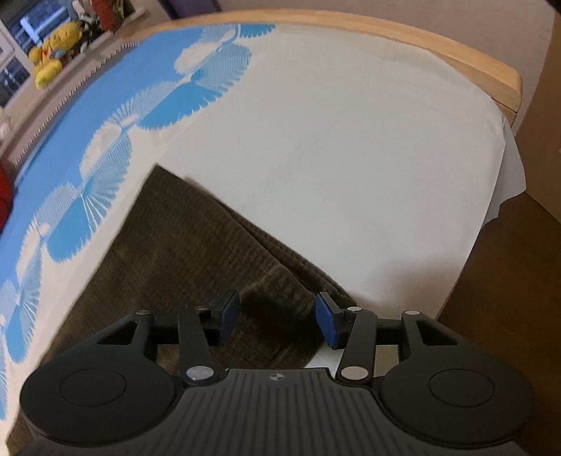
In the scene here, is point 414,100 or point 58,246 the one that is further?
point 58,246

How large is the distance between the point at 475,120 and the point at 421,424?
0.33 meters

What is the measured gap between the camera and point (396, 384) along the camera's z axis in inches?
1.98

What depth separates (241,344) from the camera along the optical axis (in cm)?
17.0

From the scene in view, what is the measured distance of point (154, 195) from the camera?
27.2cm

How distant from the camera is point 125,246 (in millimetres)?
267

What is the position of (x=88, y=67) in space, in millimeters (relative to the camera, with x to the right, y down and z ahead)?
(-925, -819, 822)

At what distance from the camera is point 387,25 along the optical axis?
0.30 meters

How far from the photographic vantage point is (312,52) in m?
0.36

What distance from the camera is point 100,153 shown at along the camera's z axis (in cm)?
42.2

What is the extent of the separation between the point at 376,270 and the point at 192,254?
164 millimetres

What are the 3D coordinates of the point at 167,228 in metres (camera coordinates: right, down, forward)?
(-0.115, -0.008, 0.257)

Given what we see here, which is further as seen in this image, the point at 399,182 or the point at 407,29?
the point at 407,29

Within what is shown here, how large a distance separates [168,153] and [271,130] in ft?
0.51

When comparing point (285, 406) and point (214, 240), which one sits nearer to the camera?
point (285, 406)

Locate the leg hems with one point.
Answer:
(281,267)

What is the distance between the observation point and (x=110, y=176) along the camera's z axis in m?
0.37

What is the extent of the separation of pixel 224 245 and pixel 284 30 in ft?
1.54
